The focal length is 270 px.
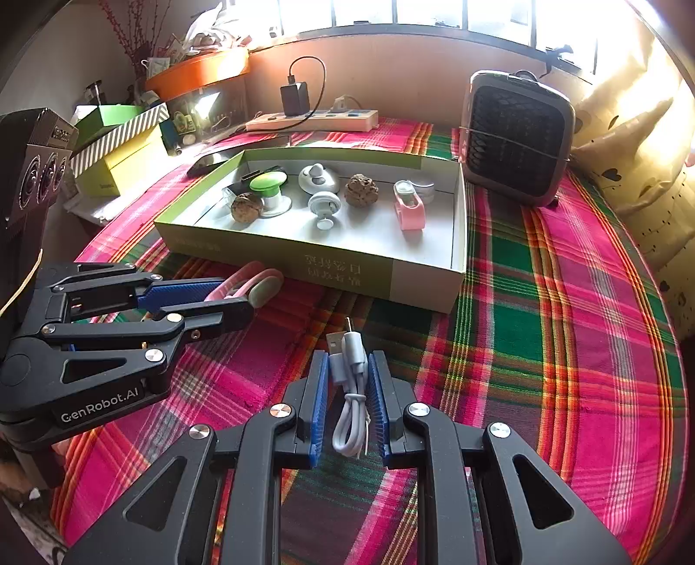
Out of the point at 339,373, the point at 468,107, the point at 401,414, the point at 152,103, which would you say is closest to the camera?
the point at 401,414

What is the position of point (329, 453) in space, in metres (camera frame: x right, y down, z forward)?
(-0.008, 0.074, 0.107)

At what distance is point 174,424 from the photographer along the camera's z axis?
11.3 centimetres

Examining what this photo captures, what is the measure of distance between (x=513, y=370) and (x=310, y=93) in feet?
2.144

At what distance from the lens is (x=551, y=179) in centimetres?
18.4

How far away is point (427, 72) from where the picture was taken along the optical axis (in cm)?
37.6

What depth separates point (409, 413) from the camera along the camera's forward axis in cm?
7.6

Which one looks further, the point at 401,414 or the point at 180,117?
the point at 180,117

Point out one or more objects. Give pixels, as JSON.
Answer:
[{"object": "coiled cable", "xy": [350, 390]}]

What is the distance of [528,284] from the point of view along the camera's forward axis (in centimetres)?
16.1

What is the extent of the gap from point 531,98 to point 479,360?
0.759 ft

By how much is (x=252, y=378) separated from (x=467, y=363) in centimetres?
11.6

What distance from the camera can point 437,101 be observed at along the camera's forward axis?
1.357ft

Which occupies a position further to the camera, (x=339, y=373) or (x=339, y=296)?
(x=339, y=296)

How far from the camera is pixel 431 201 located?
0.224 metres

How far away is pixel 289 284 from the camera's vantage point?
17.4 centimetres

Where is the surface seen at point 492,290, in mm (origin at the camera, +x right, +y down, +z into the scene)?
(98, -1, 160)

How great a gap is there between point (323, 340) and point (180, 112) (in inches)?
26.70
